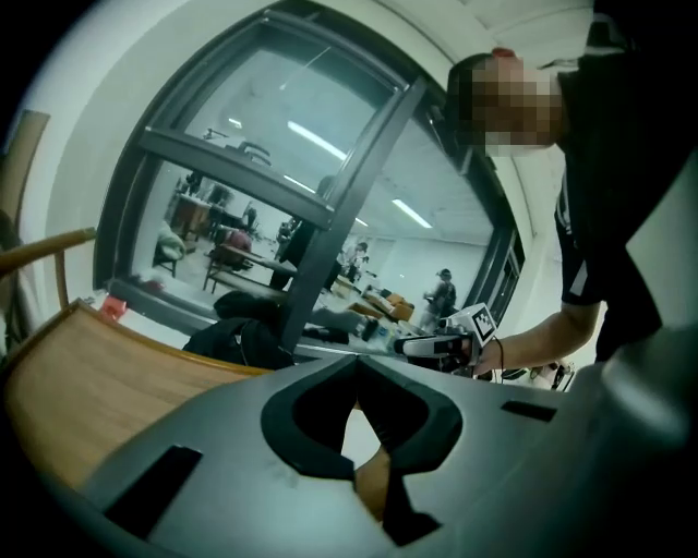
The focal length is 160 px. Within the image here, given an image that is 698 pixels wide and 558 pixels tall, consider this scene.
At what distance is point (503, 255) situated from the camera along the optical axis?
4.499 feet

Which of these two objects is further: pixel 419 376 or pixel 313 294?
pixel 313 294

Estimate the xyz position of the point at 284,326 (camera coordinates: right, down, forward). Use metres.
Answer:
(-0.268, 0.195, 0.619)

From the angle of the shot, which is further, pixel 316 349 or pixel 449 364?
pixel 316 349

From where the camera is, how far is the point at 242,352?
0.474 metres

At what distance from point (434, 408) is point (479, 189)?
6.204ft

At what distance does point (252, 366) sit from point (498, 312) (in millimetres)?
2746

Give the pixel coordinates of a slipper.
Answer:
(357, 429)

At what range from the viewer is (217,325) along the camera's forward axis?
1.564ft

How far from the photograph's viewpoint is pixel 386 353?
1.307 metres

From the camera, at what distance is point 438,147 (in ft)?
3.282

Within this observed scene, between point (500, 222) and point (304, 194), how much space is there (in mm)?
2054

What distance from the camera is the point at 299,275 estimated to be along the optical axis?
0.637 metres

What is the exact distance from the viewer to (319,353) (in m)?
0.806

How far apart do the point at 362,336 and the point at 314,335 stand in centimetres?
50.7

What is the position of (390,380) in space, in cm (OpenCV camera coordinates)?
(2.0, 5.3, 7.5)

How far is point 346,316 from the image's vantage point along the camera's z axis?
1323 mm

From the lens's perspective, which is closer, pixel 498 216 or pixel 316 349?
pixel 316 349
